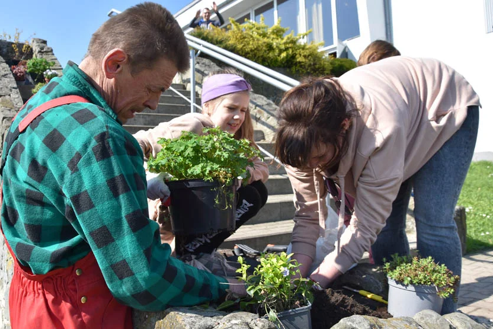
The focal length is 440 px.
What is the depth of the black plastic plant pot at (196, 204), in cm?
176.0
